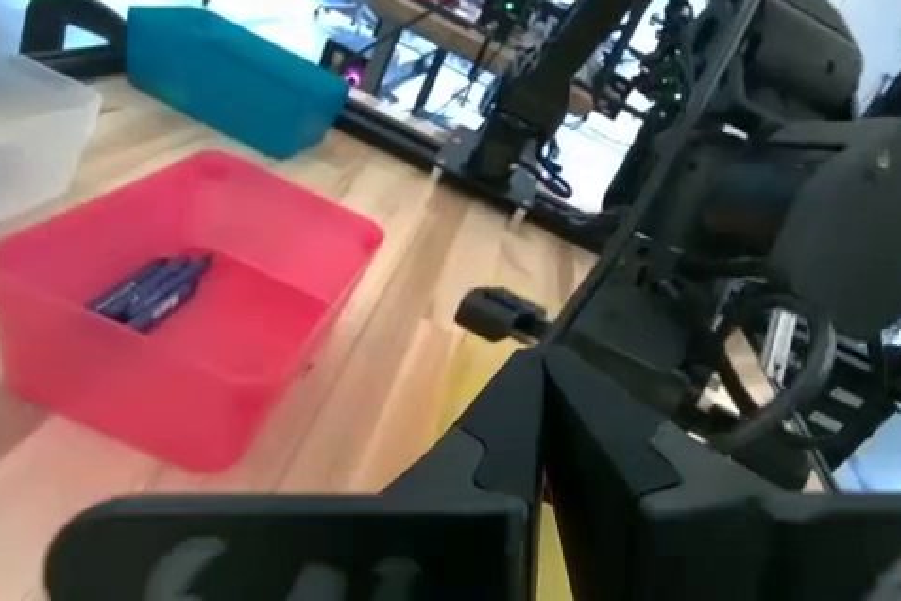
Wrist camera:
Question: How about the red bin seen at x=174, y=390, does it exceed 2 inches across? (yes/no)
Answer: Yes

